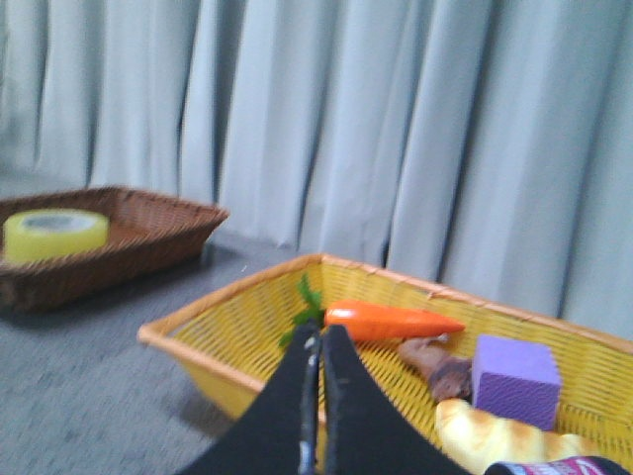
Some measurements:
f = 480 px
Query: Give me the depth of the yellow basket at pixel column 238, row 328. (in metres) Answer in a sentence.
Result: I'd estimate 0.45 metres.
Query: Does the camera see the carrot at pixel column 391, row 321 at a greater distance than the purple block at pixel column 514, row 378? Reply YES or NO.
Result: YES
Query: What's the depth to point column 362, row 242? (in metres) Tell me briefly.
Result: 0.73 metres from the camera.
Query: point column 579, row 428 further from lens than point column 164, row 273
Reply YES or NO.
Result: NO
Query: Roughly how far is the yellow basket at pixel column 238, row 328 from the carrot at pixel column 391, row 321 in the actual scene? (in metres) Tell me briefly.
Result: Straight line: 0.15 metres.
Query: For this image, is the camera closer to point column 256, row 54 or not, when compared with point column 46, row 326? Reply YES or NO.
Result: NO
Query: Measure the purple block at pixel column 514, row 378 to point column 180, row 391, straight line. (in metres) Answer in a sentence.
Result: It comes to 0.27 metres.
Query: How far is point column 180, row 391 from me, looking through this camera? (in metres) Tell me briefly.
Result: Around 0.41 metres.
